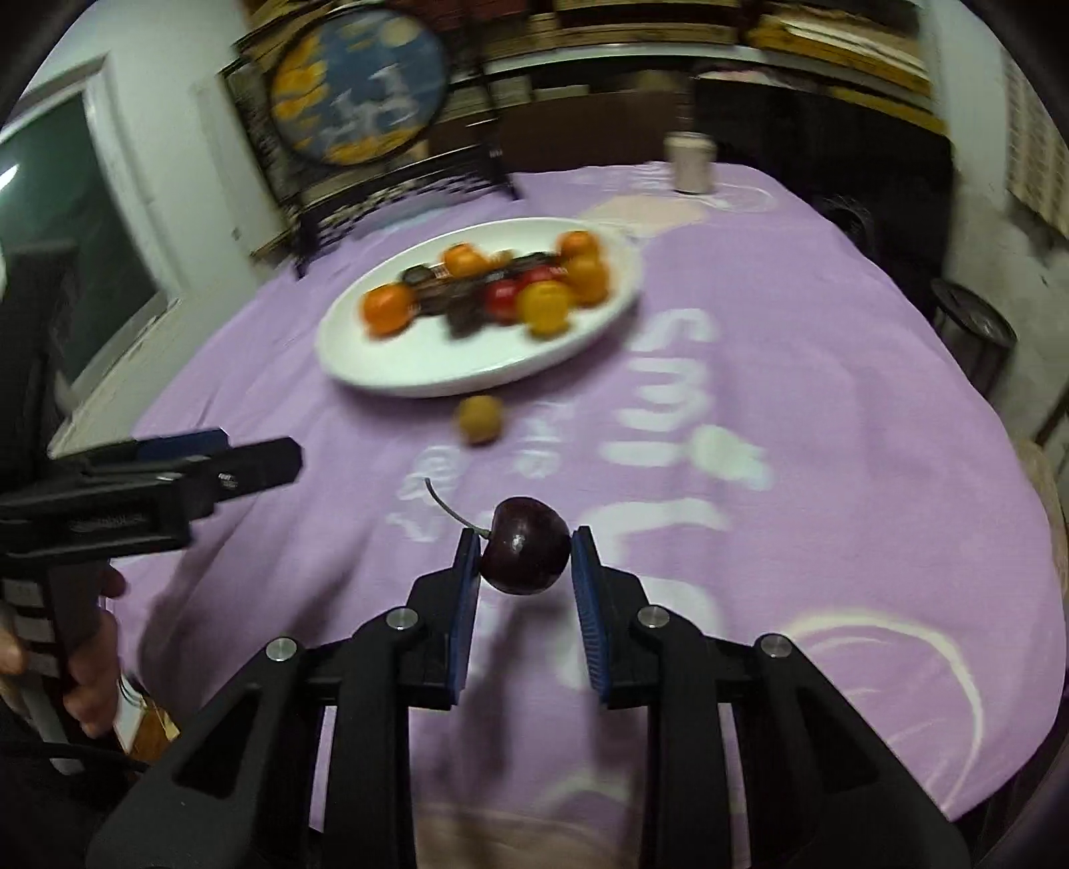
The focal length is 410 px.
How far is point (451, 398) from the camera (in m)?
0.253
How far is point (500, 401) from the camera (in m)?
0.245
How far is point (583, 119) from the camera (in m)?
0.963
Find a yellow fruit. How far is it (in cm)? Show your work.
Position in the image: (480, 414)
Edges: (479, 395), (479, 444)
Size in the image = 444 - 395 = 49 px
Physical size ≈ 2.6 cm
Distance from the camera = focal length * physical size / size in the image = 410 * 2.6 / 49 = 21.8 cm
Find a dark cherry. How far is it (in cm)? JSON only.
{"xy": [528, 541], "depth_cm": 11.5}
